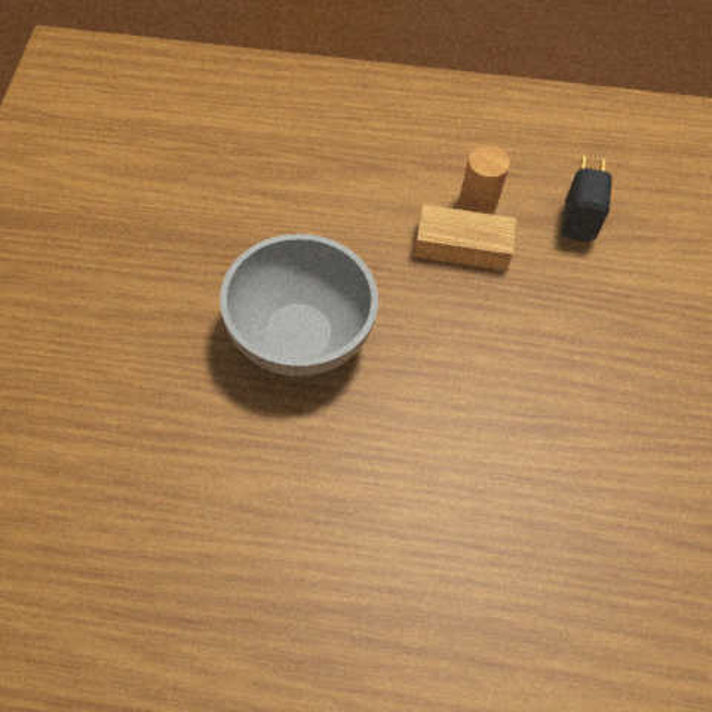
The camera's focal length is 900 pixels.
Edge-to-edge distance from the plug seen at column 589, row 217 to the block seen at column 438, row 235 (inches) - 1.3 inches
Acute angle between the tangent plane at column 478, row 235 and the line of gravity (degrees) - 90 degrees
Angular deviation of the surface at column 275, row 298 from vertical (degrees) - 51 degrees
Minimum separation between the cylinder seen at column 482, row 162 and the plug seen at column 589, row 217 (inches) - 1.7 inches
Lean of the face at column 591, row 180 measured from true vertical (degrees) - 87 degrees
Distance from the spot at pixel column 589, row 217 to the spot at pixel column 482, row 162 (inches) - 3.0 inches
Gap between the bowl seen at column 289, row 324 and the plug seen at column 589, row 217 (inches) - 5.6 inches
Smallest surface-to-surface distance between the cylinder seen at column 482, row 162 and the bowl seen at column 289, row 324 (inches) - 4.0 inches
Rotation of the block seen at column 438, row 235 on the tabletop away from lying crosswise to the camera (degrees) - 9 degrees
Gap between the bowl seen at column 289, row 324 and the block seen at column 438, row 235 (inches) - 2.1 inches
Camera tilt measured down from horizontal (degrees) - 60 degrees
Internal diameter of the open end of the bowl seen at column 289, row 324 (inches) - 3.3 inches
